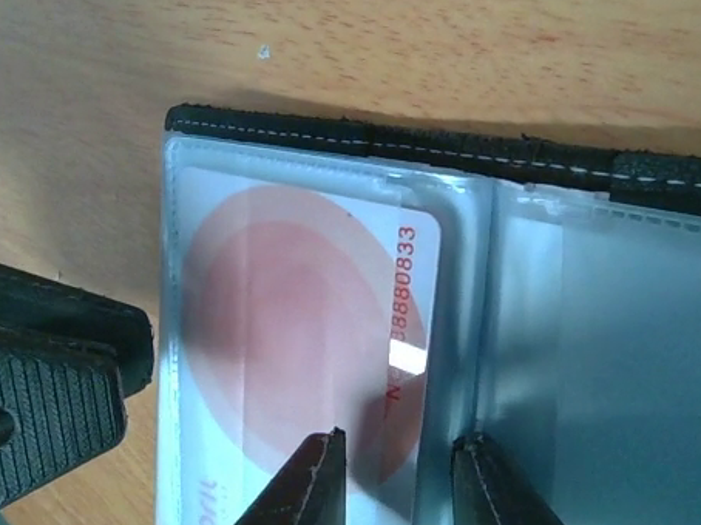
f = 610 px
> From this vantage point, how far off is the spot at pixel (5, 93)?
19.7 centimetres
> Judging by depth only, is the spot at pixel (632, 289) nearer to the viewer than the spot at pixel (145, 468)? Write 1 for yes and 0 for no.
1
> what is distance of the spot at pixel (658, 485) to the camera
7.4 centimetres
